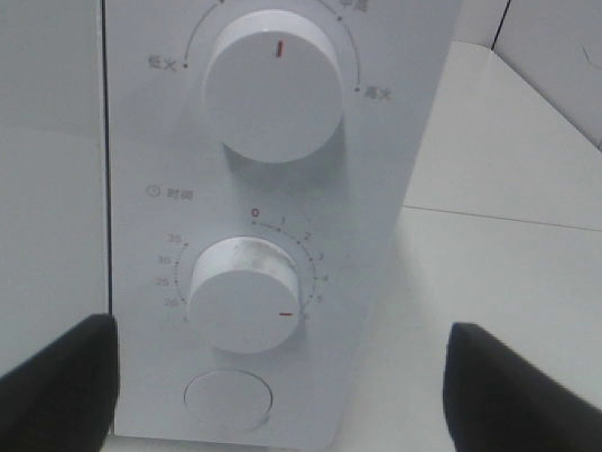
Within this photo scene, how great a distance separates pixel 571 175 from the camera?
22.57 inches

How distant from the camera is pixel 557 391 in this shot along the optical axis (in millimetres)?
94

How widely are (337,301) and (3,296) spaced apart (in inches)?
4.53

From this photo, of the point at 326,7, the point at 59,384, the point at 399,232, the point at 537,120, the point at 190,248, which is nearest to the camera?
the point at 59,384

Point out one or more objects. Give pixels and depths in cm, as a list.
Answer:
- power knob (275,85): 14.0 cm
- control panel (265,199): 17.5 cm
- round button (227,399): 22.2 cm
- timer knob (246,294): 17.5 cm

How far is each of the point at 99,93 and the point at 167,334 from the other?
3.55 inches

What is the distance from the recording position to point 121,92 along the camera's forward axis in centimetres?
15.5

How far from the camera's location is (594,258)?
0.45 metres

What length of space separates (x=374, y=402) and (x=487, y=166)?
34.1 cm

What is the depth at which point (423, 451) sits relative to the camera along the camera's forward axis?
0.27m

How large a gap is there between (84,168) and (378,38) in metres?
0.09

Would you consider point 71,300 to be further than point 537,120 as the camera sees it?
No

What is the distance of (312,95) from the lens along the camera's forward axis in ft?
0.46

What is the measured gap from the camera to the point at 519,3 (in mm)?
843

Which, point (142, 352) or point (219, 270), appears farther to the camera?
point (142, 352)

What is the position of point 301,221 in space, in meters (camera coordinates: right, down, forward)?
(0.000, -0.001, 0.180)

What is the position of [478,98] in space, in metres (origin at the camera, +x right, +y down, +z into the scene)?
(0.231, -0.167, 0.737)

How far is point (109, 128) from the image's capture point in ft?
0.53
